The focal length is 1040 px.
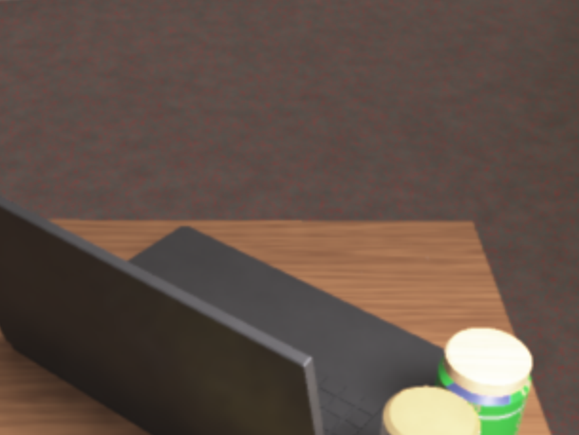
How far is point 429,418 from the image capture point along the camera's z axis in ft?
2.312

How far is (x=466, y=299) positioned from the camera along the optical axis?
1.020 meters

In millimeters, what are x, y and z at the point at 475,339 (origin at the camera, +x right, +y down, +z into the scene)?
(137, 90, 769)

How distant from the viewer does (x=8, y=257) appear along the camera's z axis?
30.59 inches

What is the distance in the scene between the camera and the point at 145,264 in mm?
1021

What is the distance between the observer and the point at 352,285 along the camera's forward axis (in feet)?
3.376

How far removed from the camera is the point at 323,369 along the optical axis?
90.5cm

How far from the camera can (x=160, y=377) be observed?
747 mm

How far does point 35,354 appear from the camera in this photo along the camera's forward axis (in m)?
0.894

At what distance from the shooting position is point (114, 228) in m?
1.091
